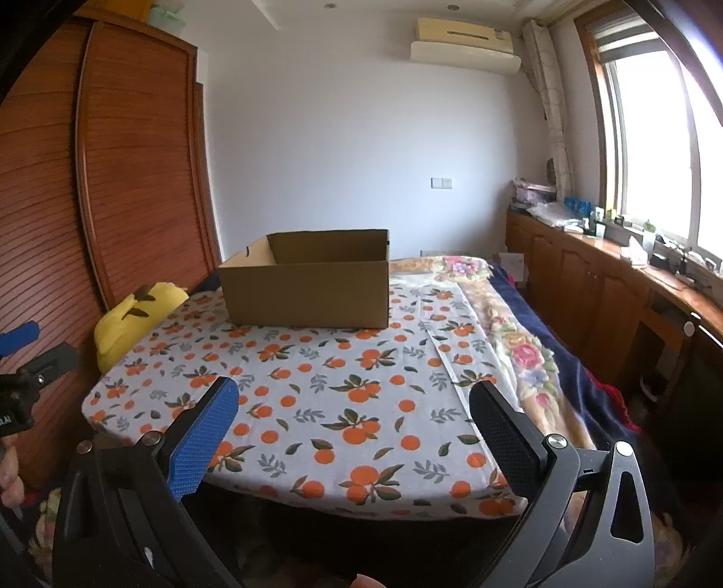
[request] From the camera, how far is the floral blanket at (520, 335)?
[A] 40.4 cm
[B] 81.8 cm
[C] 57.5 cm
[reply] B
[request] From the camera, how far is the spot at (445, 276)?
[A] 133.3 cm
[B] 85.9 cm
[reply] A
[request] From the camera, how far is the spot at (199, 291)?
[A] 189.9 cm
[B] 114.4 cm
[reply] B
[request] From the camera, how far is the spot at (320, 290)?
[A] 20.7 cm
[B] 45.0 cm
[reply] B
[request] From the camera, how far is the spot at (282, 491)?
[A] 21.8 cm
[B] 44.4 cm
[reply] A
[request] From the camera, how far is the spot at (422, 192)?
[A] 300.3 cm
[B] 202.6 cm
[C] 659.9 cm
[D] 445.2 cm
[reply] B
